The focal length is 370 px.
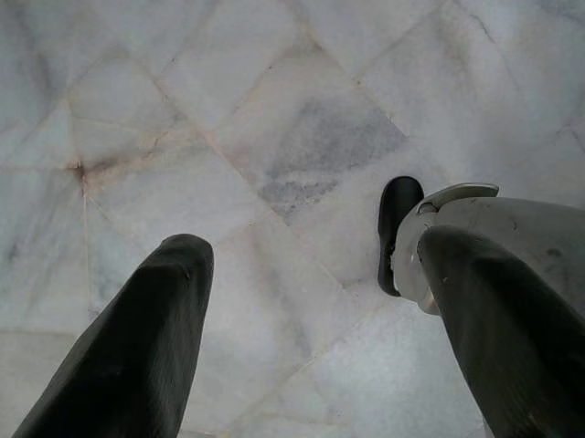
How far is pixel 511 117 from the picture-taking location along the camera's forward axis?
576mm

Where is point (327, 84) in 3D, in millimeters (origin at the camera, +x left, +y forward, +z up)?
(-50, 608, 216)

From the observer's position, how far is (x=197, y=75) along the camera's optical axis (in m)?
0.633

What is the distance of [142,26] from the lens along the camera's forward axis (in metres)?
0.641

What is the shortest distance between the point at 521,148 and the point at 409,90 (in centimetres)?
19.4

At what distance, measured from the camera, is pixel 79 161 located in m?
0.669

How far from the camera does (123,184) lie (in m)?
0.659

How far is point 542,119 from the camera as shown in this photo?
571 millimetres

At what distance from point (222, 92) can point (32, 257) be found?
0.469 metres

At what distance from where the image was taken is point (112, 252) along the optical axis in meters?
0.664

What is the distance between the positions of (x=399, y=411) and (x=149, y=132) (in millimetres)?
640

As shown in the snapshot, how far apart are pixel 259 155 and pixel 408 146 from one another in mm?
244

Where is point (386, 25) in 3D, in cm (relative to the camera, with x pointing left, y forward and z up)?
(-14.2, 59.1, 30.5)

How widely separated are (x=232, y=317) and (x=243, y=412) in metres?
0.170

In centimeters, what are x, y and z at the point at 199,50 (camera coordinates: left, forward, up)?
(16.5, 63.0, 28.2)

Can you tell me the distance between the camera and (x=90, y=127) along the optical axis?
2.181 feet

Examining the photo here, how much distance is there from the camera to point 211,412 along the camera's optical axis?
65.3cm

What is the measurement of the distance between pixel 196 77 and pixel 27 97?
12.94 inches
